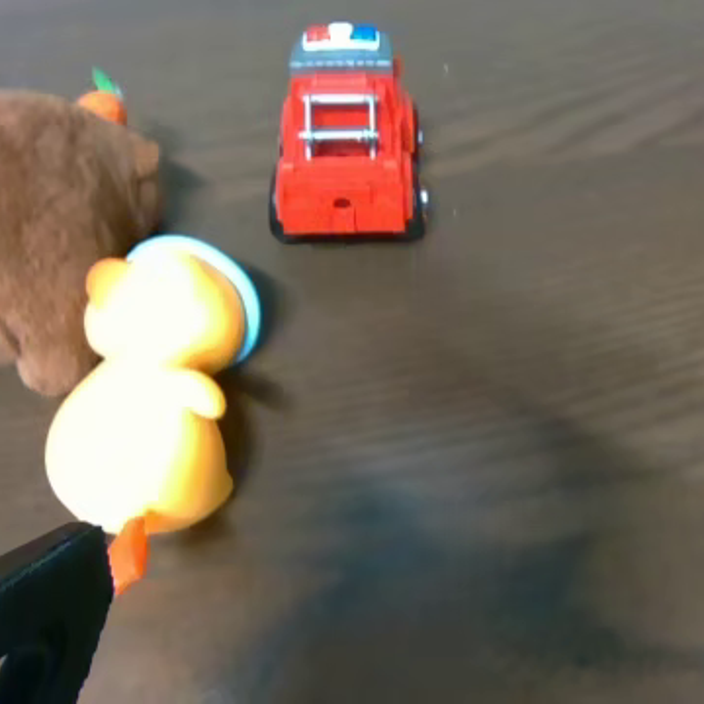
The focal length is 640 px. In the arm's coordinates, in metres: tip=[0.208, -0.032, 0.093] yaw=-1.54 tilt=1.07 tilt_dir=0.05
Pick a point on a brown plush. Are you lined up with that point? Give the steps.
Brown plush: pixel (6, 188)
Spot straight below the gripper: (417, 694)
Gap right in the image: about -0.128 m
Gap up in the image: about 0.132 m
Image right, in the arm's axes = (cos(yaw), sin(yaw)) = (cos(-1.54), sin(-1.54)) = (0.031, -1.000)
Image up, in the arm's axes = (-sin(yaw), cos(yaw)) = (1.000, 0.031)
Move = gap right * image right + gap up * image up = -0.128 * (0.031, -1.000) + 0.132 * (1.000, 0.031) = (0.128, 0.132) m
Goal = tip + move = (0.208, -0.032) + (0.128, 0.132) = (0.336, 0.100) m
Distance to move = sqrt(0.128^2 + 0.132^2) = 0.184 m
Lined up (within 0.02 m)? 0.184 >= 0.02, so no
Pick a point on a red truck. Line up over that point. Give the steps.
Red truck: pixel (345, 188)
Spot straight below the gripper: (417, 694)
Gap right in the image: about -0.025 m
Gap up in the image: about 0.164 m
Image right, in the arm's axes = (cos(yaw), sin(yaw)) = (cos(-1.54), sin(-1.54)) = (0.031, -1.000)
Image up, in the arm's axes = (-sin(yaw), cos(yaw)) = (1.000, 0.031)
Move = gap right * image right + gap up * image up = -0.025 * (0.031, -1.000) + 0.164 * (1.000, 0.031) = (0.163, 0.030) m
Goal = tip + move = (0.208, -0.032) + (0.163, 0.030) = (0.371, -0.002) m
Distance to move = sqrt(0.163^2 + 0.030^2) = 0.166 m
Already lined up (within 0.02 m)? 0.166 >= 0.02, so no
